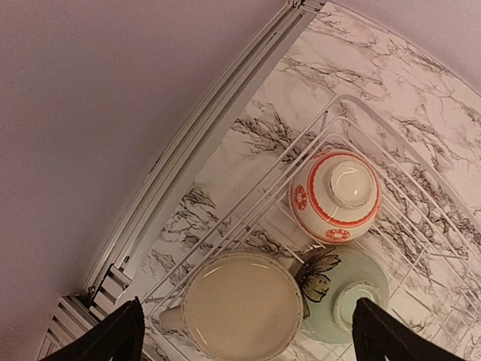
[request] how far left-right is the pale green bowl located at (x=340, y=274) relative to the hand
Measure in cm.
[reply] To line the gripper up with the pale green bowl located at (x=340, y=274), it needs to move 9.1 cm to the right.
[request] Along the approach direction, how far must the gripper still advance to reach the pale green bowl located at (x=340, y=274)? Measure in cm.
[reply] Projected onto the approach axis, the distance from the fingertips to the pale green bowl located at (x=340, y=274) comes to 10.6 cm.
